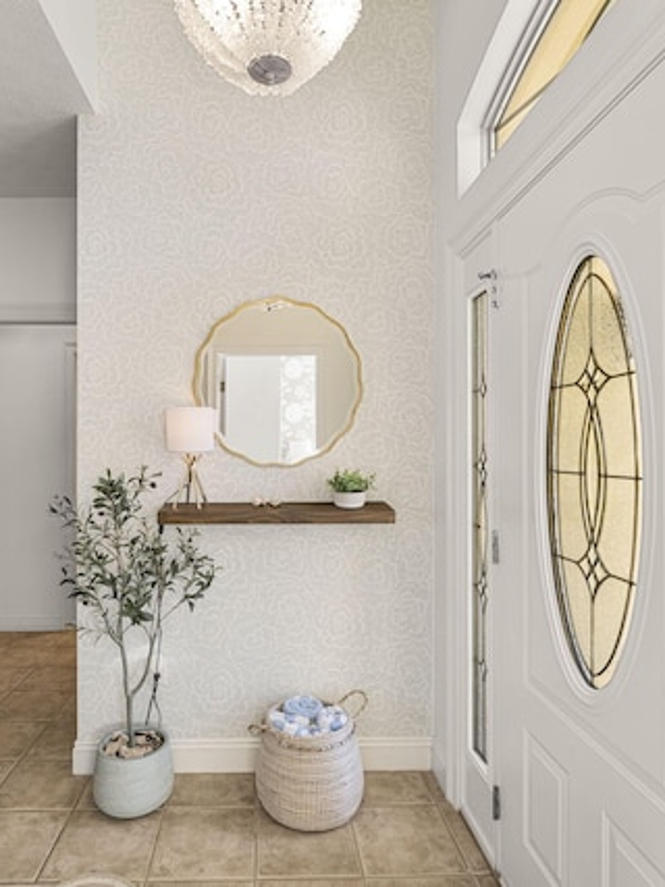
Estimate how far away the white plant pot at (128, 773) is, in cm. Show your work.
Edge pixels: (135, 728), (135, 819)
Physical size ≈ 31.6 cm
Size in the image = 819 - 728 = 91 px
Focal length ≈ 650 px
Distance = focal length · physical size / size in the image = 650 · 31.6 / 91 = 225.7 cm
